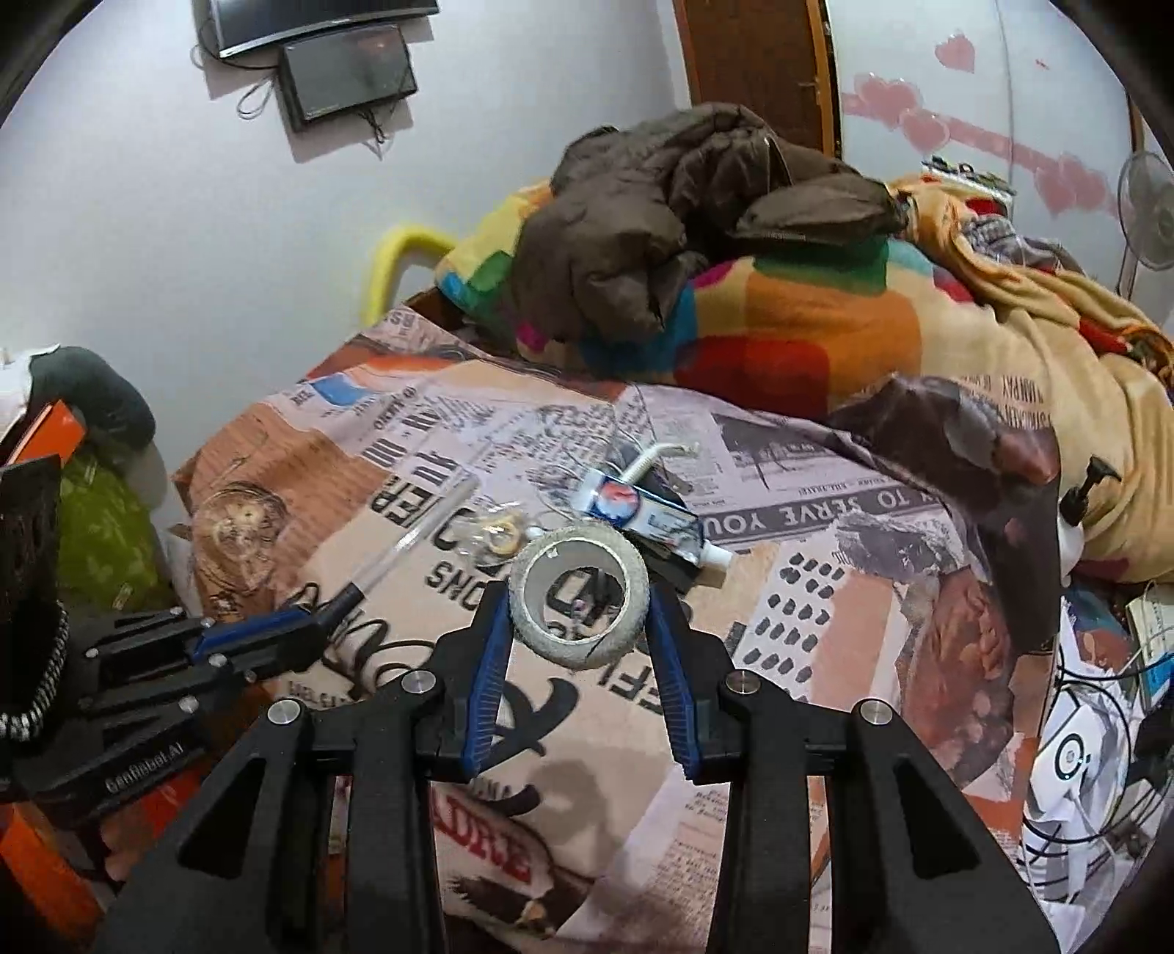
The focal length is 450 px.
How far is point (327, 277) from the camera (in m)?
1.066
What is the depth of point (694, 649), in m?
0.087
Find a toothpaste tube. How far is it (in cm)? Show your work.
Location: (605, 498)
Edge pixels: (579, 486), (732, 555)
Apparent size = sqrt((732 - 579)^2 + (555 - 486)^2) = 168 px
Physical size: about 10.2 cm
Depth = focal length * physical size / apparent size = 450 * 10.2 / 168 = 27.3 cm
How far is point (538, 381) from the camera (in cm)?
46.5
